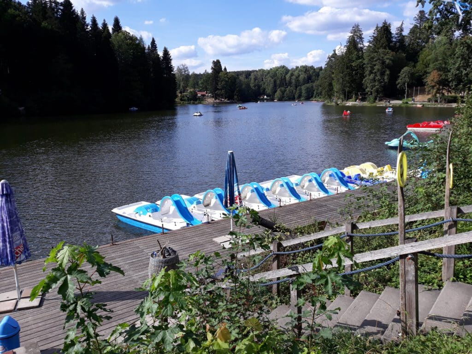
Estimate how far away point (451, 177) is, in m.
4.045
